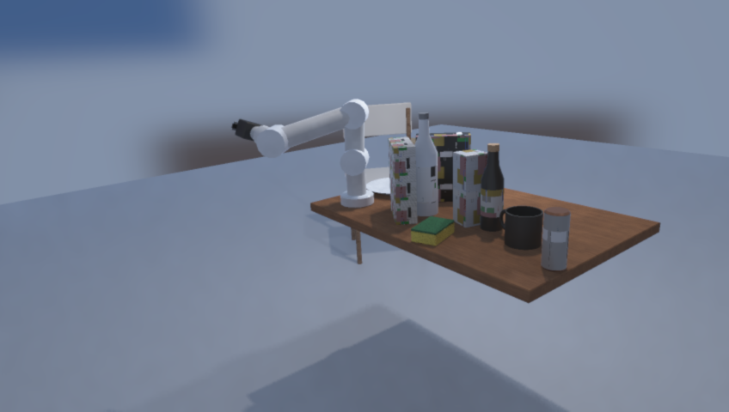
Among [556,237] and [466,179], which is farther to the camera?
[466,179]

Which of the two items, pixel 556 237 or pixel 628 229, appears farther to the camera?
pixel 628 229

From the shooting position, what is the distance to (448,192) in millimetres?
1564

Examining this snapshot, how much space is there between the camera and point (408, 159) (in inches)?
52.63

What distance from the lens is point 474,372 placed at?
1808mm

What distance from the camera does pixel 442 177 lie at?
1551 mm

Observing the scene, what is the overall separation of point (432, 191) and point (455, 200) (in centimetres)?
8.7

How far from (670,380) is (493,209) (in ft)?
3.42

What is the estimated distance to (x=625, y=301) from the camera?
223.4 centimetres

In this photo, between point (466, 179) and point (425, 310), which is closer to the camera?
point (466, 179)

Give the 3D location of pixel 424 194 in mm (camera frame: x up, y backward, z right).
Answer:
(34, -1430, 175)

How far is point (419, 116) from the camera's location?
138.9cm

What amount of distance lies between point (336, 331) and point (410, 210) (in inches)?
37.48

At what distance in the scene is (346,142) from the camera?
152.8 centimetres

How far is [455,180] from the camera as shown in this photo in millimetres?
1352

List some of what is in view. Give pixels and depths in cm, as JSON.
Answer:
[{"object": "box", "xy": [468, 186], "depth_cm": 130.7}, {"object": "can", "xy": [555, 239], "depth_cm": 103.0}, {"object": "bottle", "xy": [492, 190], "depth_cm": 126.9}, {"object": "sponge", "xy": [432, 231], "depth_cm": 122.9}]

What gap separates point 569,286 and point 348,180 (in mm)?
1435

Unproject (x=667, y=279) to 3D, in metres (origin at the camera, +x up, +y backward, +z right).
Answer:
(-0.364, -2.416, 1.502)
